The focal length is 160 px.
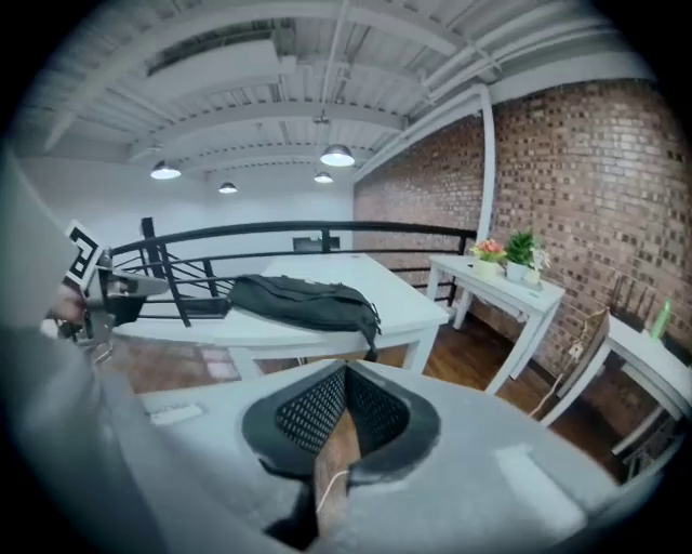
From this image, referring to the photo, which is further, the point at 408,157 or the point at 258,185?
the point at 258,185

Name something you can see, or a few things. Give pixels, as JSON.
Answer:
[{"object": "bag", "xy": [302, 301]}]

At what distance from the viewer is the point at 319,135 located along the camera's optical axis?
3.01 meters

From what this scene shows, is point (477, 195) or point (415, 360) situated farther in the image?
point (477, 195)

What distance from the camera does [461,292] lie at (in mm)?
1701

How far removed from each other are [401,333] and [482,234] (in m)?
1.56

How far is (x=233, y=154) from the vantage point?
3.17 meters

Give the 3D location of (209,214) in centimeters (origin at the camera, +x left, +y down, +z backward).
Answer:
(526.5, -243.1, -484.6)

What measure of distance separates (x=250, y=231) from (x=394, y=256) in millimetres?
2937

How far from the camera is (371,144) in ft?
11.87

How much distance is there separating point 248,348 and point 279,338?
0.10 metres

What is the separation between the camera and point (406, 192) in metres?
2.76

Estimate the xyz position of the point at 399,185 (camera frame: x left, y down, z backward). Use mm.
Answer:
(-1027, -1879, -2948)

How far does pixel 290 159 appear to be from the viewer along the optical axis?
4.65 meters

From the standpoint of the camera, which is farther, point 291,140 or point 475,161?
point 291,140

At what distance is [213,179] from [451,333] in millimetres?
7873

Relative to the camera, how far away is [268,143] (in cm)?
324.9

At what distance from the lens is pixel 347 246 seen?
7094 mm
